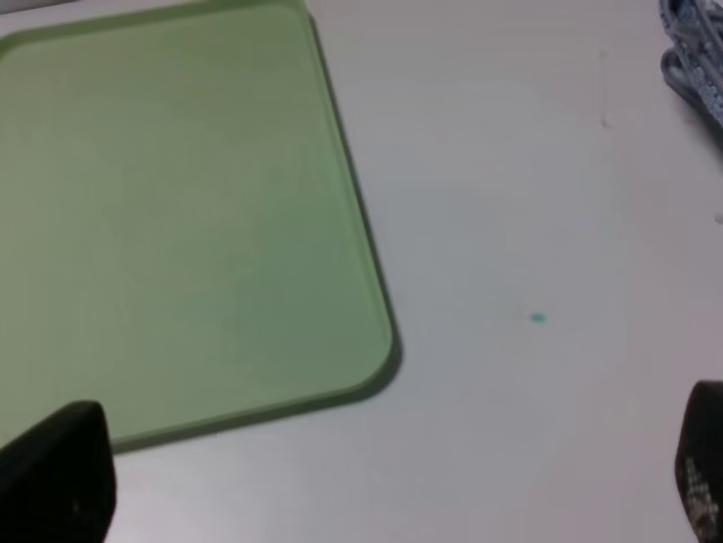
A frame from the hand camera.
How much space is there between your fingertips and the towel seen at (695, 51)?
A: 70.2cm
B: 40.7cm

B

What is the lateral distance, with direction, from the gripper tips to the tray seen at (171, 204)?
A: left: 13.7cm
B: right: 13.7cm

A

The tray seen at (171, 204): still ahead of the fingertips after they advance 22cm in the direction they face?
A: Yes
B: No

A

